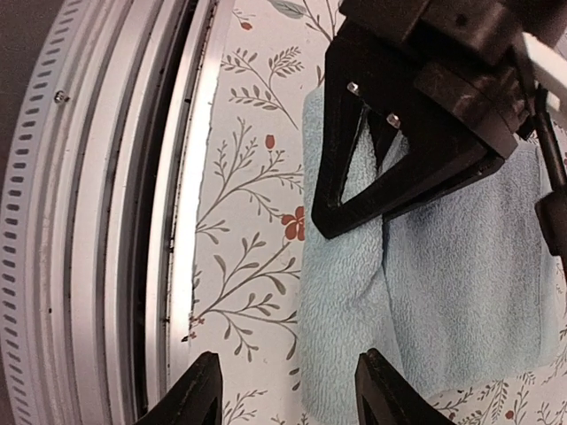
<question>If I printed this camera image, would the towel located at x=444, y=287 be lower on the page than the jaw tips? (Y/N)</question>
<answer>N</answer>
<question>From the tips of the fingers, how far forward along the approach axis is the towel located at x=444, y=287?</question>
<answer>0.058 m</answer>
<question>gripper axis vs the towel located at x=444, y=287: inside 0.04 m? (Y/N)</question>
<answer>N</answer>
